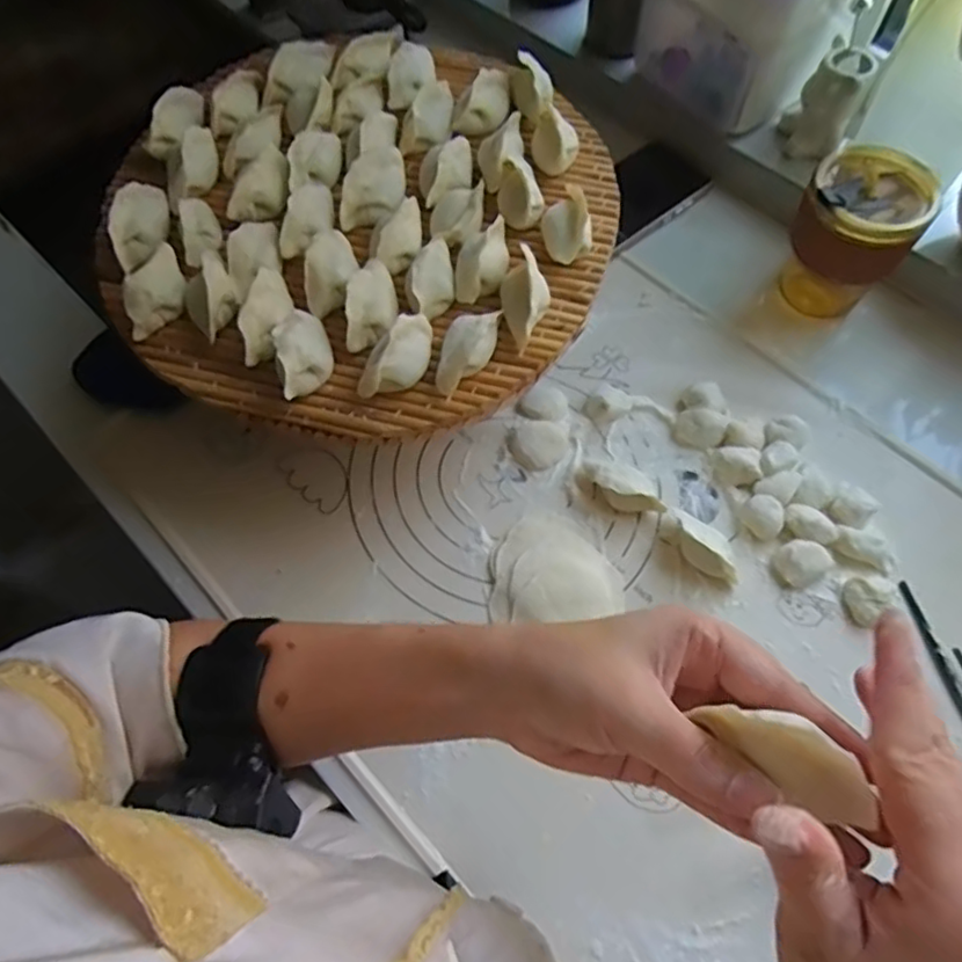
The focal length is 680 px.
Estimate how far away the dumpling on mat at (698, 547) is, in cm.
47.5
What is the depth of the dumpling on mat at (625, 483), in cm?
49.9
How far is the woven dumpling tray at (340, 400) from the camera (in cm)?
46.7
